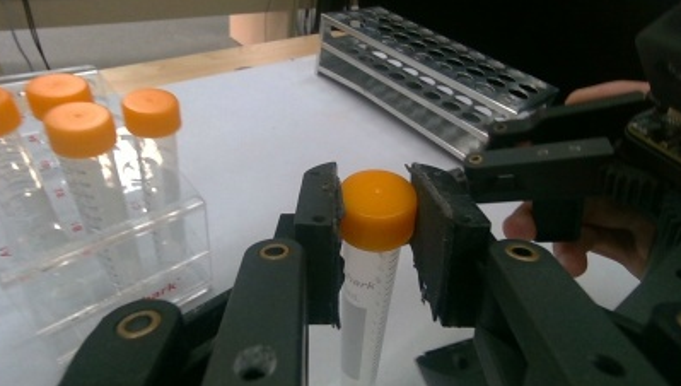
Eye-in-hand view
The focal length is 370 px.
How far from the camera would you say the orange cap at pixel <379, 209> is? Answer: Approx. 10 centimetres.
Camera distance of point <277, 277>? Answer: Approx. 6 centimetres.
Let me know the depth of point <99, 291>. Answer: Approx. 16 centimetres.
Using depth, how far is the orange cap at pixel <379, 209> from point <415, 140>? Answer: Approx. 30 centimetres.
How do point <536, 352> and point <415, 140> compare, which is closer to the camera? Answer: Point <536, 352>.
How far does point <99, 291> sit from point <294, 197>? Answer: Approx. 15 centimetres.
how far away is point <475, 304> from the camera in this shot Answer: Approx. 8 centimetres.
